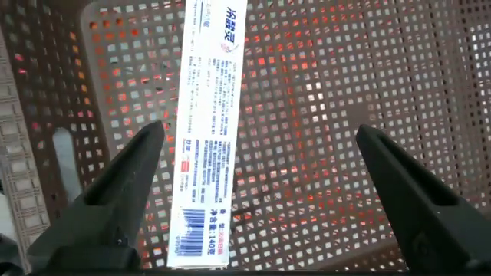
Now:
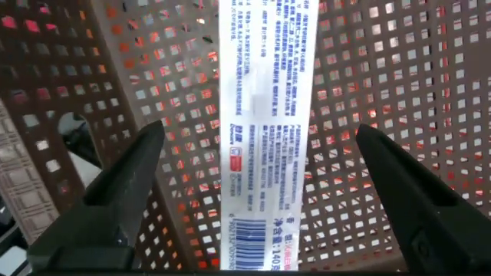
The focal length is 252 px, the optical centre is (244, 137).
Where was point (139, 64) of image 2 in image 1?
[117, 100]
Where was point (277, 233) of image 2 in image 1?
[213, 221]
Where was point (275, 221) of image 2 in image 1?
[212, 211]
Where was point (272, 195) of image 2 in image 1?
[210, 190]
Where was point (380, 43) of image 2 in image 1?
[292, 99]
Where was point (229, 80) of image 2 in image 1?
[184, 110]
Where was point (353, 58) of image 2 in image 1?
[274, 107]
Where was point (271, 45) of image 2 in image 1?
[212, 90]
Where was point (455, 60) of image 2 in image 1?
[341, 114]
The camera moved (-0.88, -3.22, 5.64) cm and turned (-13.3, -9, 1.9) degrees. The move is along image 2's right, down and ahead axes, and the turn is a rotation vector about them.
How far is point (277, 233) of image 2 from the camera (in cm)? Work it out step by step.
Match in image 1: (213, 221)
Lens distortion: small
Without the rotation = (213, 221) rotated by (13.3, 9, -1.9) degrees = (255, 160)
Shift in y = 160 - 233 = -73 px
Pixels from centre = 160 - 137 = 23 px
Depth = (focal length × move down - pixels from centre × move ahead) / shift = (252 × (-3.22) - 23 × 5.64) / (-73) = (-811.44 - 129.72) / (-73) = -941.16 / (-73) = 12.9 cm
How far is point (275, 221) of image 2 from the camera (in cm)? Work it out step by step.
Match in image 1: (212, 211)
Lens distortion: small
Without the rotation = (212, 211) rotated by (13.3, 9, -1.9) degrees = (254, 150)
Shift in y = 150 - 221 = -71 px
Pixels from centre = 150 - 137 = 13 px
Depth = (focal length × move down - pixels from centre × move ahead) / shift = (252 × (-3.22) - 13 × 5.64) / (-71) = (-811.44 - 73.32) / (-71) = -884.76 / (-71) = 12.5 cm
